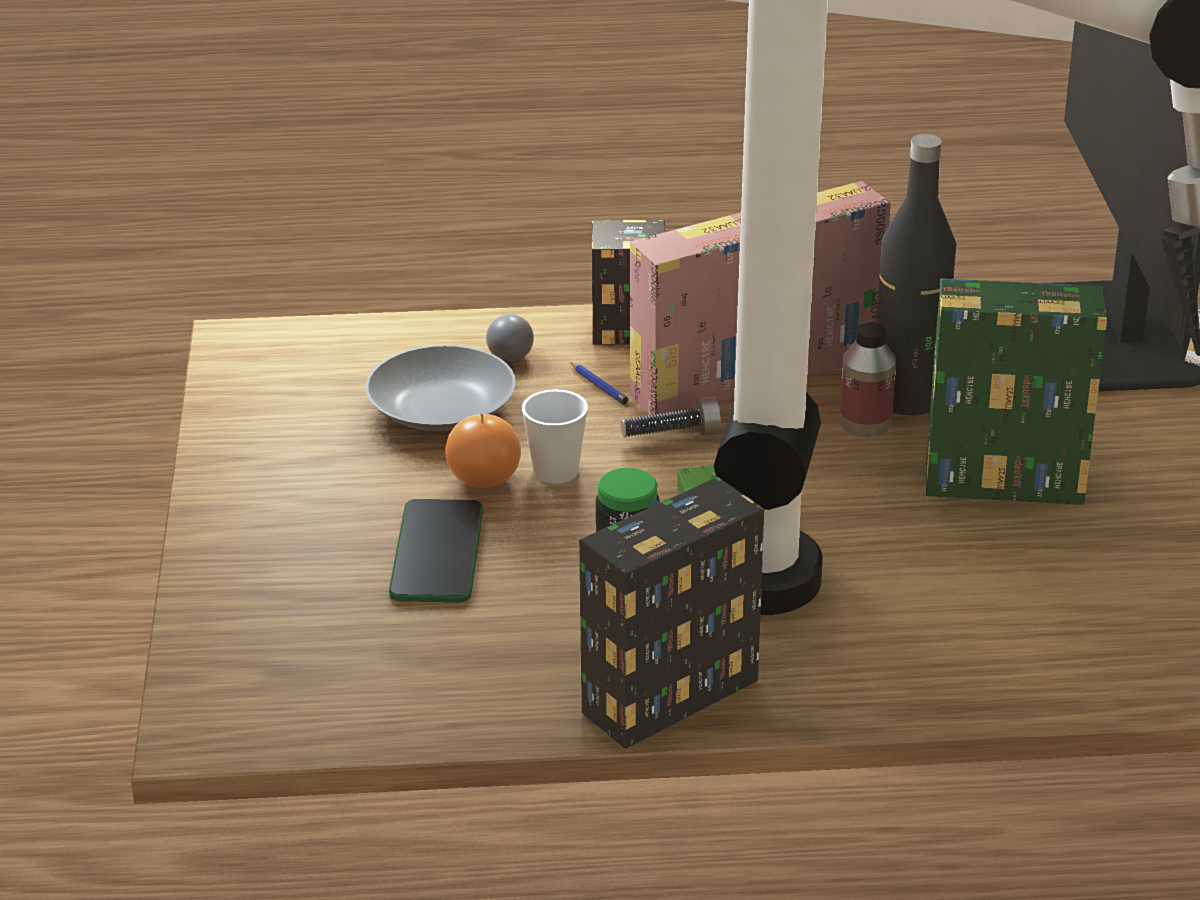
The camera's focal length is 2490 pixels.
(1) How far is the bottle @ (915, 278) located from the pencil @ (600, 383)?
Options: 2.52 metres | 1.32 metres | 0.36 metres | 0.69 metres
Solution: 0.36 metres
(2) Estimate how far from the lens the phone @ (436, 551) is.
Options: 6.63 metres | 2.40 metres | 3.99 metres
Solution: 2.40 metres
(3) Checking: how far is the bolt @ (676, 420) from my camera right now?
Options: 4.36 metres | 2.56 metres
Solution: 2.56 metres
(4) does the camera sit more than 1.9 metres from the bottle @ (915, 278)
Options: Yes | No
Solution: Yes
